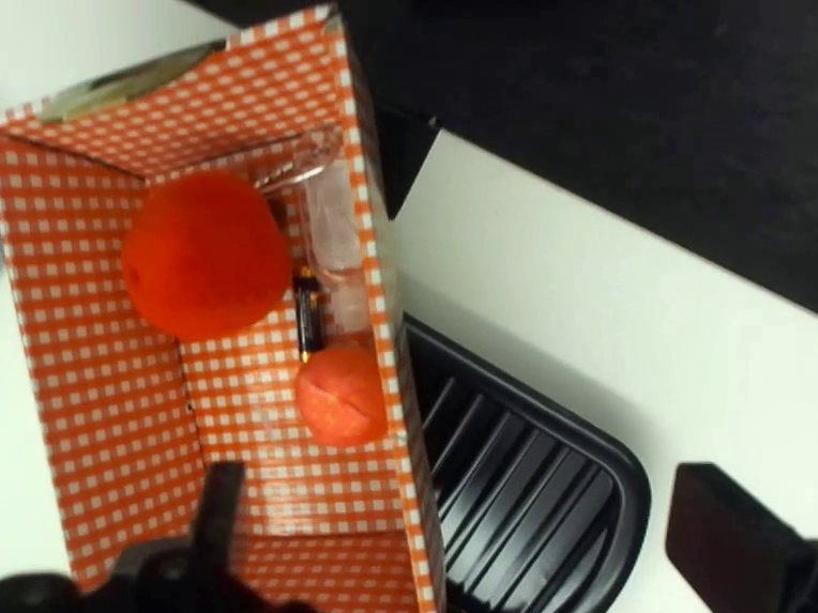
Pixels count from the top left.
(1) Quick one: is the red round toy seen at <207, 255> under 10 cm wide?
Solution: Yes
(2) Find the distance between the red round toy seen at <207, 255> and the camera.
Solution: 36.0 cm
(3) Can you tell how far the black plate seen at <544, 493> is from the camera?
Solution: 42.0 cm
